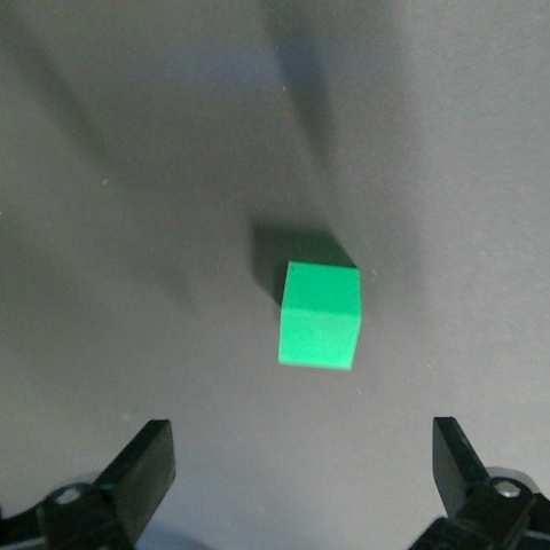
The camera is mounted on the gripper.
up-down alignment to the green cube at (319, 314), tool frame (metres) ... 0.04 up
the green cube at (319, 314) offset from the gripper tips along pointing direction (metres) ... 0.03
